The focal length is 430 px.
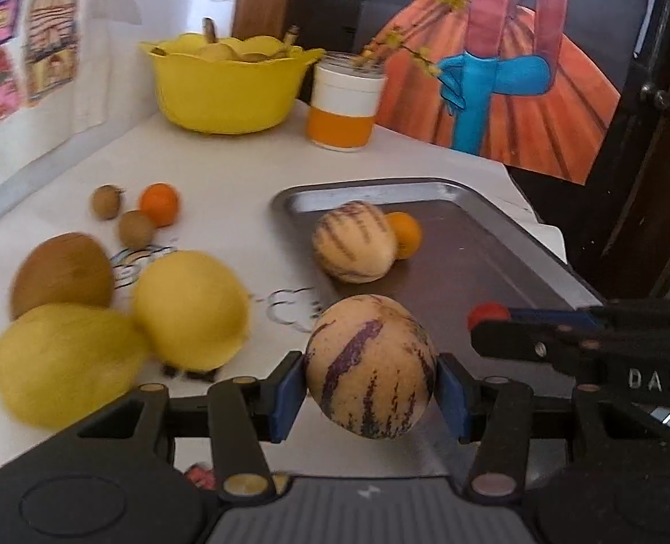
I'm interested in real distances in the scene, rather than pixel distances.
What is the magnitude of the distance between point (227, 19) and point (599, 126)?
0.789 meters

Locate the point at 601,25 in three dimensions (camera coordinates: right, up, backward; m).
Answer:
(0.543, 0.512, -0.636)

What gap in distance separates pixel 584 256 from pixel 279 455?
1.049m

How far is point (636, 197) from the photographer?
0.819 m

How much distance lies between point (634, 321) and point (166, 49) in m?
0.547

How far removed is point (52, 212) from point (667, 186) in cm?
104.8

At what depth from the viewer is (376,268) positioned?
0.258m

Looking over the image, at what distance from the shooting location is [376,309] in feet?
0.445

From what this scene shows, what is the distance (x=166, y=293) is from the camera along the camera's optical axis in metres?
0.173

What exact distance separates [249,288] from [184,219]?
95 mm

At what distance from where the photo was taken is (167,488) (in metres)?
0.057

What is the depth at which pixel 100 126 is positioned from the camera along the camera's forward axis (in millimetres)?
381

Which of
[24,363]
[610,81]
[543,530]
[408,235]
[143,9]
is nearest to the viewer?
[543,530]

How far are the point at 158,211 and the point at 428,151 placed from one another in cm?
37.7

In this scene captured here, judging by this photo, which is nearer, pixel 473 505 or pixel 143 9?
pixel 473 505

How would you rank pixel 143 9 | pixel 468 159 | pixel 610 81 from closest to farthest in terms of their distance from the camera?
pixel 143 9 → pixel 468 159 → pixel 610 81

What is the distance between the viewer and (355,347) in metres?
0.124

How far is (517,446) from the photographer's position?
0.219ft

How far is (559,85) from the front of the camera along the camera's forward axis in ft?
2.383

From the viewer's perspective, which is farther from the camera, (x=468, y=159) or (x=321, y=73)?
(x=468, y=159)

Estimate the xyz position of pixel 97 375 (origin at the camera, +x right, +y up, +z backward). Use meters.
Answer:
(-0.092, -0.040, -0.141)

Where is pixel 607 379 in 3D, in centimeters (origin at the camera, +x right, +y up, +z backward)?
(9.6, -3.9, -12.4)

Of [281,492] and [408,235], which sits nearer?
[281,492]
